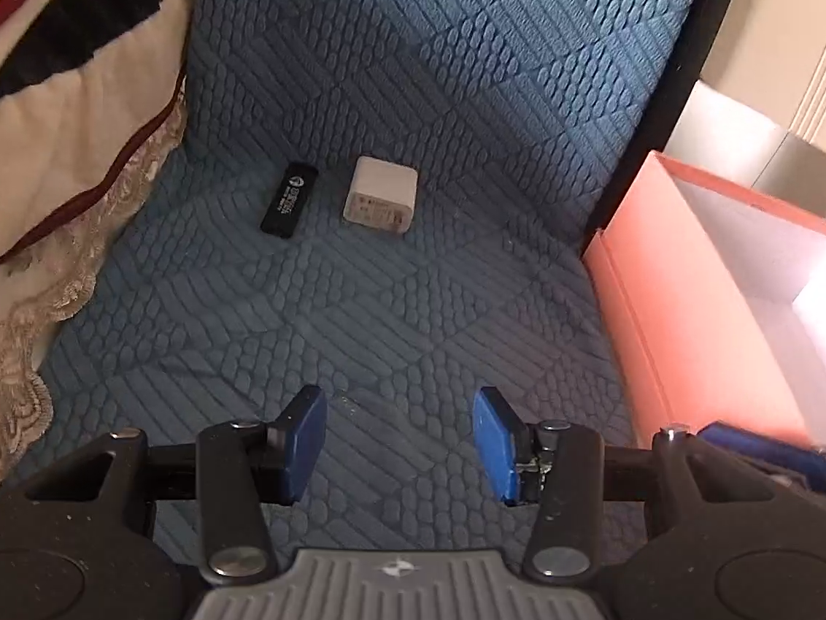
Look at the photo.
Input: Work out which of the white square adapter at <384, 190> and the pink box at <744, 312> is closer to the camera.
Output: pink box
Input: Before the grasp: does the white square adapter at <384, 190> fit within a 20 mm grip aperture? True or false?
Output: false
